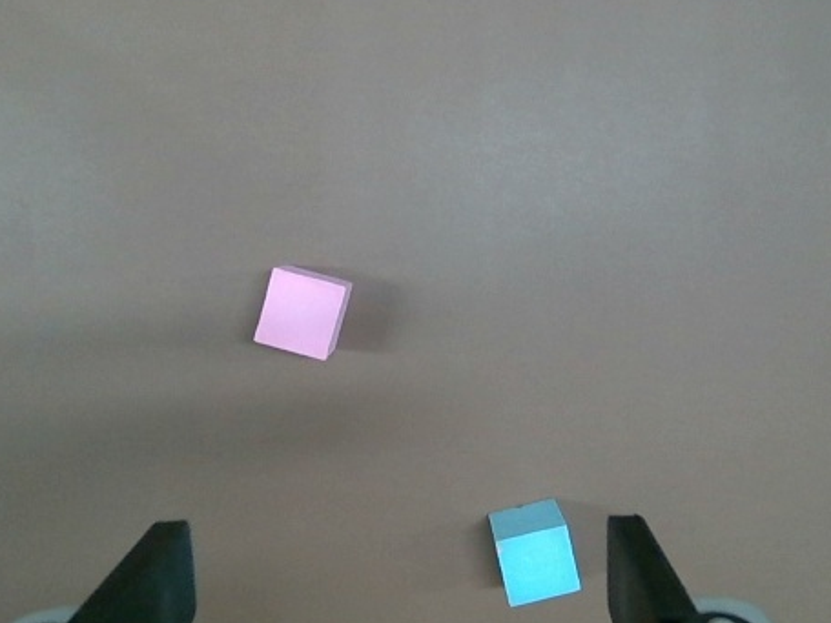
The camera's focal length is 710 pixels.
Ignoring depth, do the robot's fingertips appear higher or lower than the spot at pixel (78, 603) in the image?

Higher.

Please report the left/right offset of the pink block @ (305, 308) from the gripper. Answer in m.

Left 0.099 m.

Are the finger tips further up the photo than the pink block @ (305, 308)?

No.

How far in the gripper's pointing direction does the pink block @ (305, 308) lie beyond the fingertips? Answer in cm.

About 39.5 cm.

